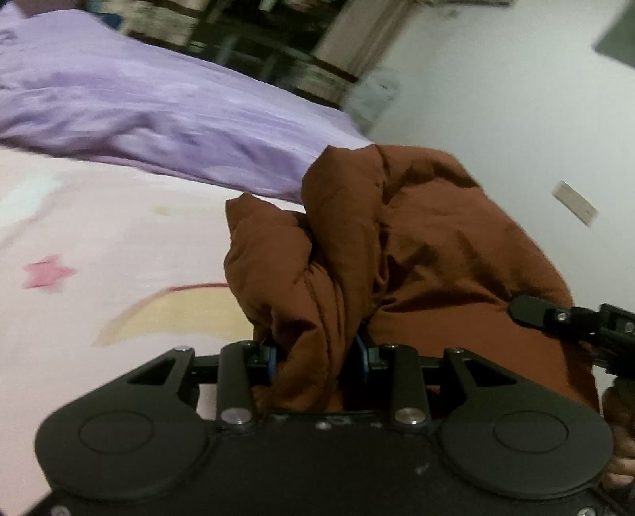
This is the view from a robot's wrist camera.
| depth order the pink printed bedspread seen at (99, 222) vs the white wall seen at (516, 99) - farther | white wall |
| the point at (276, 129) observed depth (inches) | 25.0 |
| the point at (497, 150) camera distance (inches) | 51.9 |
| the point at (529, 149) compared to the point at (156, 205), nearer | point at (156, 205) |
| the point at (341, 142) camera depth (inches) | 29.5 |
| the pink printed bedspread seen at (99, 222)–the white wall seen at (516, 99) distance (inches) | 71.9 |
